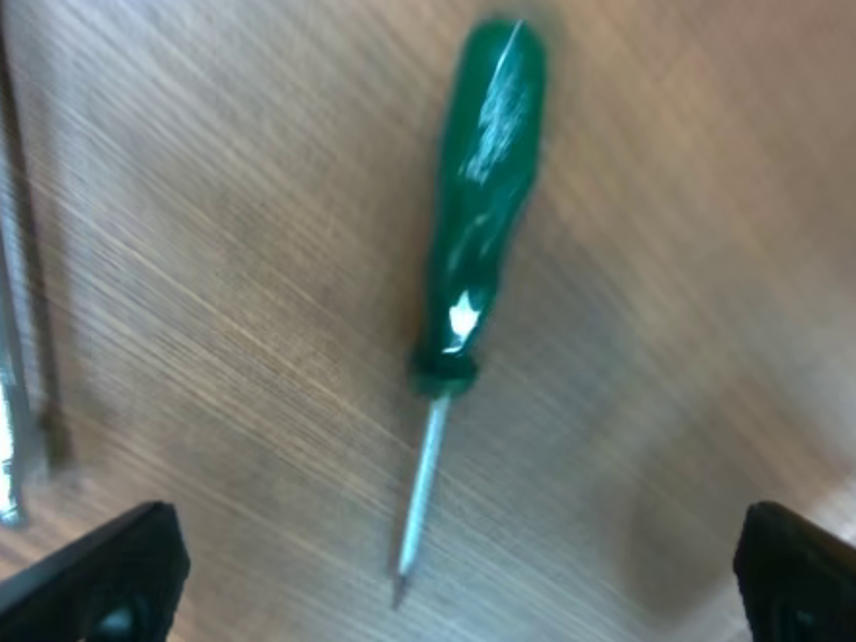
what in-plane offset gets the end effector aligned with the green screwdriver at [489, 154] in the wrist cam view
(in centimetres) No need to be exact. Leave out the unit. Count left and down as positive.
(0, -5)

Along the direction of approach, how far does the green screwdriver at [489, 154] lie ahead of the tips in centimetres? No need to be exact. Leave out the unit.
4

